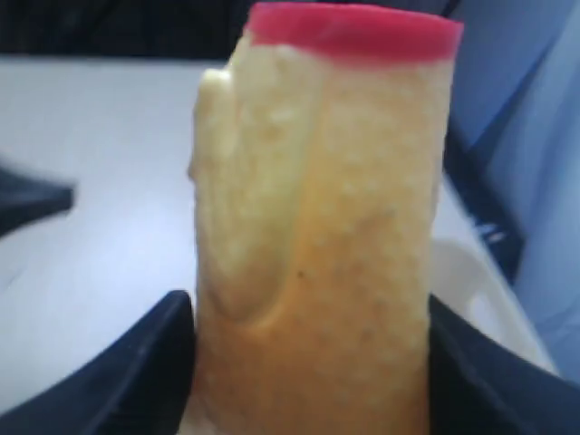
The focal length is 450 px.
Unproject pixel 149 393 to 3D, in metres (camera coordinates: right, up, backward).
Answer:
(-0.028, -0.039, -0.089)

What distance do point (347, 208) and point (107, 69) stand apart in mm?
748

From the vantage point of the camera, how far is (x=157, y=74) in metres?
0.757

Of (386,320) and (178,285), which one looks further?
(178,285)

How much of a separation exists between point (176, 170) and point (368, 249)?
57.8 cm

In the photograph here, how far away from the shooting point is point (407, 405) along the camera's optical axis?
0.093 meters

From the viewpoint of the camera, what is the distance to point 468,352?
0.082 m

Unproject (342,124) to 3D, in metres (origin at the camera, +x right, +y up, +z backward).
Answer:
(0.010, 0.013, -0.082)

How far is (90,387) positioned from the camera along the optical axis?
0.074 metres

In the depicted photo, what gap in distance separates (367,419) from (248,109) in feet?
0.214

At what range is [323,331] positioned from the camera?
86 mm

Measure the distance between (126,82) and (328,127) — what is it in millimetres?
720

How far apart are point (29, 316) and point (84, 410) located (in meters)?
0.478

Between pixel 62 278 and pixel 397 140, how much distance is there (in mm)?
511

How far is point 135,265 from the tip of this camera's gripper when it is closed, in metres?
0.453

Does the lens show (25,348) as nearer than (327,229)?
No

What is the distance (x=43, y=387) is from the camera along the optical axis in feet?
1.409

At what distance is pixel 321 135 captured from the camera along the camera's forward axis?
0.270 ft

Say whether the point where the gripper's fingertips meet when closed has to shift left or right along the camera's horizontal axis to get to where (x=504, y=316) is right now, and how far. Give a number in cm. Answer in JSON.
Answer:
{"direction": "right", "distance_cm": 28.4}

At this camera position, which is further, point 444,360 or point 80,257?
point 80,257

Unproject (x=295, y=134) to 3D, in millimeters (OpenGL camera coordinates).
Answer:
(1, 12, -83)

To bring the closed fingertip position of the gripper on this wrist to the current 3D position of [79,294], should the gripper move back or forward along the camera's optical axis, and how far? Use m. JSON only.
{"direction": "forward", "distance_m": 0.376}

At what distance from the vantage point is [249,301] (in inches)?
3.52

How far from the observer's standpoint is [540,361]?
1.865 ft

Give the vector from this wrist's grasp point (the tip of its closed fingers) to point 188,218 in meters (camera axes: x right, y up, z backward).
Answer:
(-0.134, 0.007, -0.467)
